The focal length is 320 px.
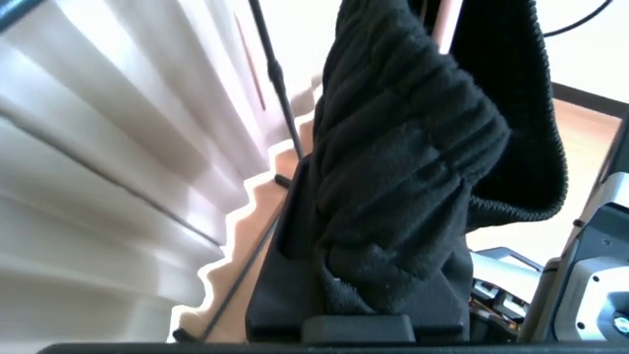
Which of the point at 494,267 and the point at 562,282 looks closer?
the point at 562,282

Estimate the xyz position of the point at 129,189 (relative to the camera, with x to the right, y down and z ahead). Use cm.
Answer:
(-48.9, 3.3, 87.3)

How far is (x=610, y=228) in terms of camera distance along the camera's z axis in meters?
0.420

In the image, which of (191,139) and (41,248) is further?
(191,139)

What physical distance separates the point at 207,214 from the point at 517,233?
3.955ft

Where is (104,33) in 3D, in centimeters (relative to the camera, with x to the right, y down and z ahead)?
(-40.9, -28.6, 64.2)

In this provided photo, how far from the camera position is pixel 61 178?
0.689 metres

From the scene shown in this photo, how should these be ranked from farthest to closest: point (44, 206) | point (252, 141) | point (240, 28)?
point (252, 141)
point (240, 28)
point (44, 206)

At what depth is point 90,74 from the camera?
2.196ft

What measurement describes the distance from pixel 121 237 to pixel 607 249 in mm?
1050

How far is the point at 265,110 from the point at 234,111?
0.231 m

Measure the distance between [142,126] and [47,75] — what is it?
249 millimetres

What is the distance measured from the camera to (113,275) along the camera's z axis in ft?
3.019

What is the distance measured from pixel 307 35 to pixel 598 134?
130.4 centimetres

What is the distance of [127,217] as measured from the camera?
35.32 inches

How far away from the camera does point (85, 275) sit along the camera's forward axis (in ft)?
2.731

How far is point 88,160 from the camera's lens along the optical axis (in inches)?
28.83

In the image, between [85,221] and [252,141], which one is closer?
[85,221]

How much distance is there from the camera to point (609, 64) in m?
1.264

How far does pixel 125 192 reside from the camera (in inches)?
33.69

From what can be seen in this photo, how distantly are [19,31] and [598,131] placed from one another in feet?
6.277

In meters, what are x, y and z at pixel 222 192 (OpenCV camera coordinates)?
(-0.352, 0.061, 1.306)

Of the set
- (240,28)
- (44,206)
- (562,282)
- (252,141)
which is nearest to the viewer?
(562,282)
